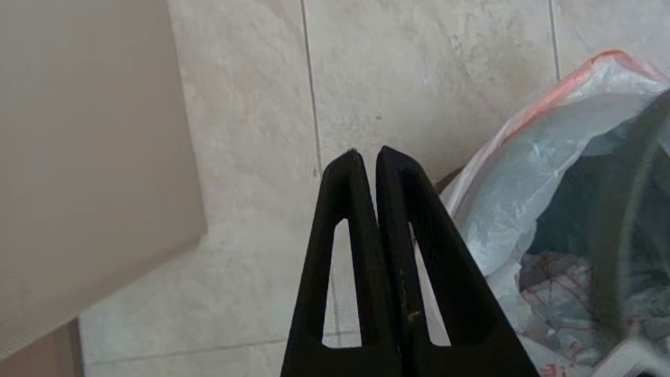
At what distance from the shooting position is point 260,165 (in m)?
0.715

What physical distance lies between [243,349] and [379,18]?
0.440m

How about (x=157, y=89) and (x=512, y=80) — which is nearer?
(x=157, y=89)

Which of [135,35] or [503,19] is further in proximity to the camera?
[503,19]

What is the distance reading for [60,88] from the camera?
0.347m

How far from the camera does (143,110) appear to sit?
519 millimetres

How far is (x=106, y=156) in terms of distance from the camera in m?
0.403

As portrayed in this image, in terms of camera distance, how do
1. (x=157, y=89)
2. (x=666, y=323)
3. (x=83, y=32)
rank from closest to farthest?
1. (x=83, y=32)
2. (x=666, y=323)
3. (x=157, y=89)

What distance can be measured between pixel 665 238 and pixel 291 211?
39.6 cm

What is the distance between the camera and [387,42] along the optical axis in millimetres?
733

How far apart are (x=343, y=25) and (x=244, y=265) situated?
1.050ft

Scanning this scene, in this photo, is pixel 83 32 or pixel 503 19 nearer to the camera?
pixel 83 32

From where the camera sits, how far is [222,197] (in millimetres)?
709

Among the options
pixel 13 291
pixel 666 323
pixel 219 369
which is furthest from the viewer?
pixel 219 369

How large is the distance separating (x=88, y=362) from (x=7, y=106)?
0.494 m

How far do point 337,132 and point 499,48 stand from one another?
0.757ft

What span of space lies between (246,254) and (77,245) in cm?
38.1

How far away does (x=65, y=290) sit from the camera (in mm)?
308

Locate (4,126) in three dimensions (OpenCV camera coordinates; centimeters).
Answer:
(-15.7, -3.0, 27.4)

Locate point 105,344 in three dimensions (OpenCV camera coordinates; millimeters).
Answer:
(-275, 185, 688)

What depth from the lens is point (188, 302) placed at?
0.698 meters

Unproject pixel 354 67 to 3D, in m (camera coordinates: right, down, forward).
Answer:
(0.024, -0.151, 0.729)

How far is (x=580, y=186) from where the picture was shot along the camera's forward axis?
564 millimetres
